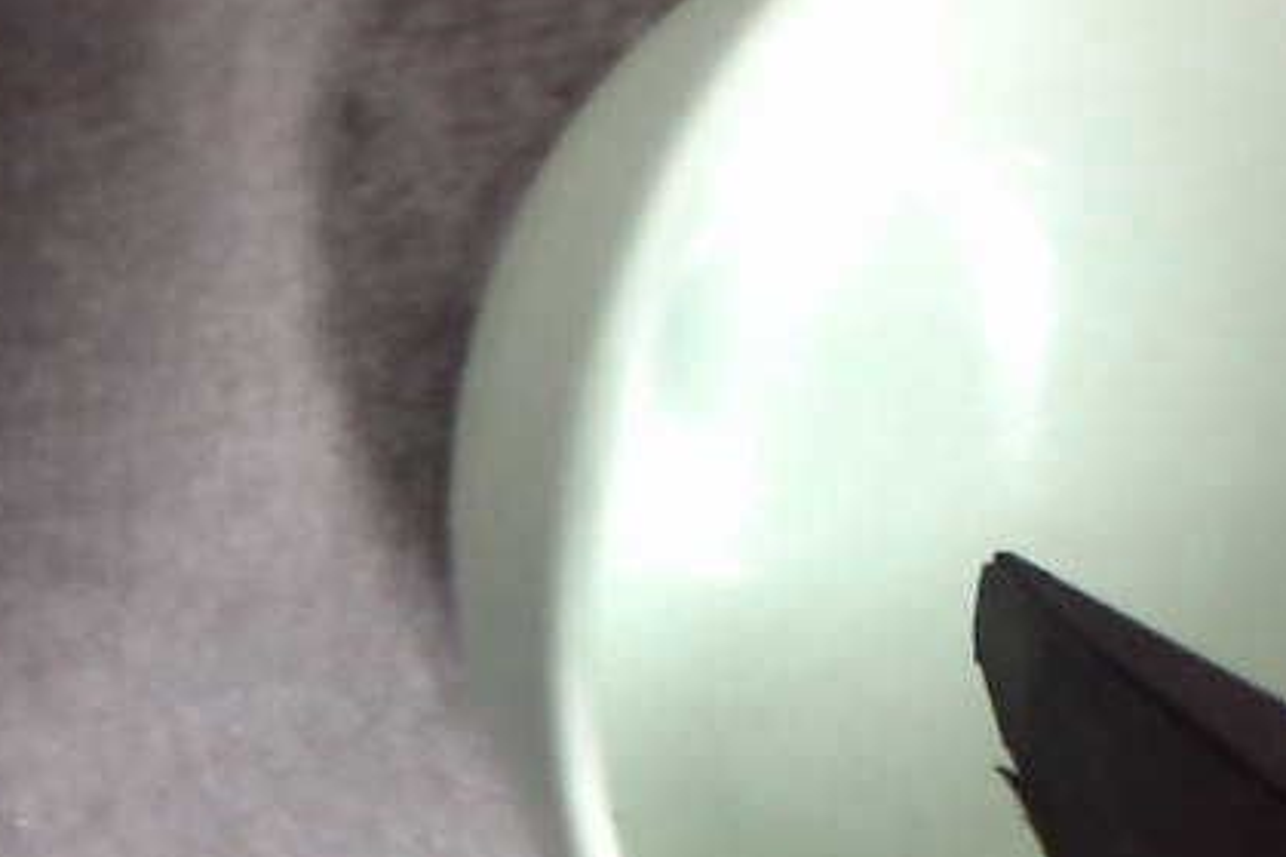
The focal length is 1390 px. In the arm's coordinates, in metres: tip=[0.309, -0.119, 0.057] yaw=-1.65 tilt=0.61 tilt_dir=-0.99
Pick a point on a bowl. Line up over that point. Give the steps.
Bowl: pixel (999, 299)
Where the gripper would land: (479, 600)
Offset right in the image ≈ 0.092 m
Offset up in the image ≈ 0.024 m
Image right, in the arm's axes = (cos(yaw), sin(yaw)) = (cos(-1.65), sin(-1.65)) = (-0.079, -0.997)
Image up, in the arm's axes = (-sin(yaw), cos(yaw)) = (0.997, -0.079)
Move = offset right × image right + offset up × image up = 0.092 × (-0.079, -0.997) + 0.024 × (0.997, -0.079) = (0.017, -0.094) m
New position = tip + move = (0.309, -0.119) + (0.017, -0.094) = (0.326, -0.213) m
Length of the move = √(0.017² + (-0.094)²) = 0.096 m
Lined up already (within 0.02 m)? 0.096 ≥ 0.02, so no
